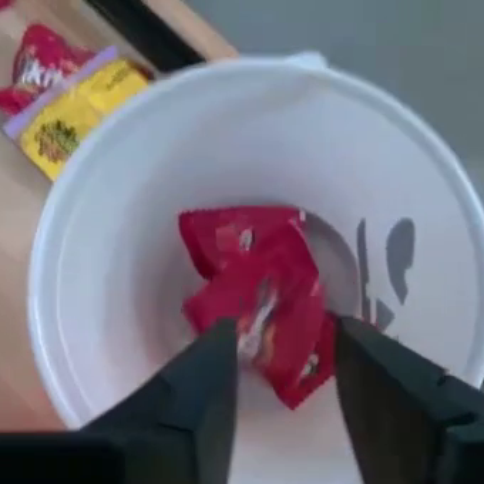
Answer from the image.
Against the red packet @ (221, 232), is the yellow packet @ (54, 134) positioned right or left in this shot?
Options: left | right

left

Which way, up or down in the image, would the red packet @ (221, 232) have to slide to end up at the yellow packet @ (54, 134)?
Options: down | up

up

